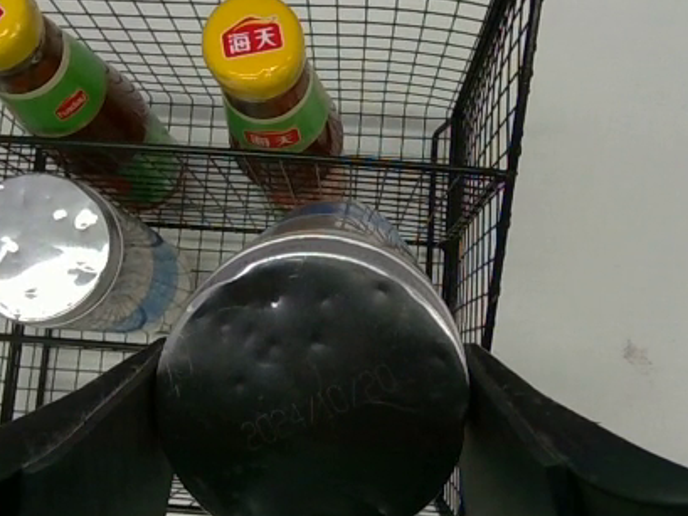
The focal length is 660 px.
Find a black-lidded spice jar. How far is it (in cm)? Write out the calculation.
Pixel: (310, 395)
Opposite edges: (187, 490), (440, 297)
Span in pixels = sqrt((440 - 187)**2 + (490 - 297)**2) = 318 px
Physical span ~ 5.9 cm
Distance = focal length * physical span / span in pixels = 660 * 5.9 / 318 = 12.2 cm
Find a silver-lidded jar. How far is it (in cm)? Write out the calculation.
Pixel: (39, 249)
Opposite edges: (54, 329), (94, 190)
Span in pixels = sqrt((94 - 54)**2 + (329 - 190)**2) = 145 px
Physical span ~ 5.4 cm
Distance = focal length * physical span / span in pixels = 660 * 5.4 / 145 = 24.6 cm
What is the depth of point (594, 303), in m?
0.418
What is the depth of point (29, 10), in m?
0.214
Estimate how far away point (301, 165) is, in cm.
25.6
